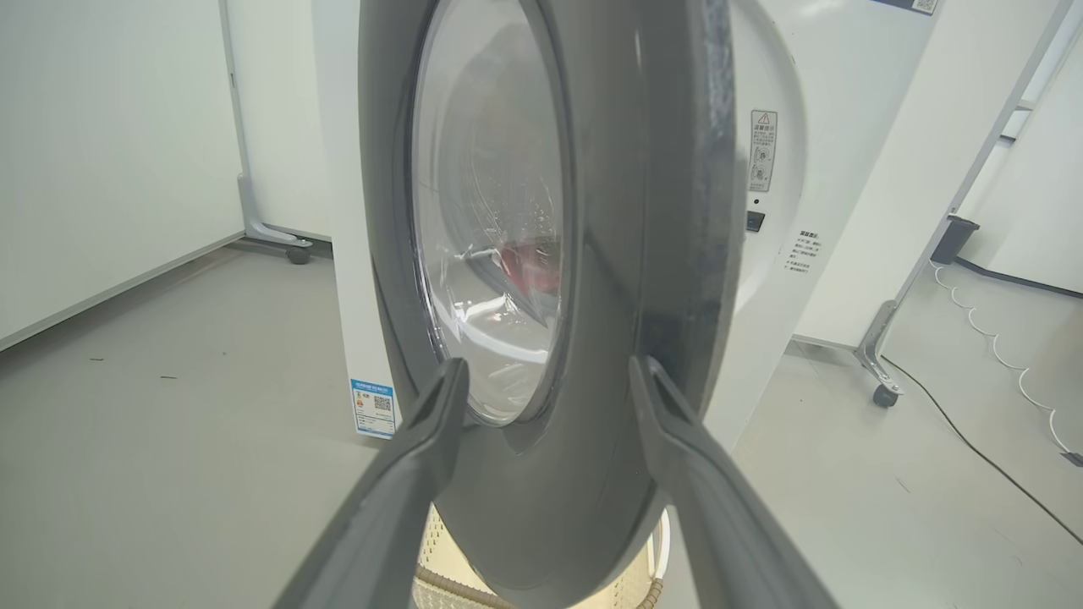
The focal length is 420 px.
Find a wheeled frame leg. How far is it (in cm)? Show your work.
Pixel: (866, 352)
Opposite edges: (875, 316), (881, 405)
Size in the image = sqrt((881 - 875)^2 + (405 - 316)^2) = 89 px
Physical size ≈ 24.3 cm
Distance from the camera = focal length * physical size / size in the image = 420 * 24.3 / 89 = 114.7 cm
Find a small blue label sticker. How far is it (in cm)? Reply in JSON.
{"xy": [374, 396], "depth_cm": 63.1}
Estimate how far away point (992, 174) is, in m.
2.438
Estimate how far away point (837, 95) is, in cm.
38.3
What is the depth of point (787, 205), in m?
0.442
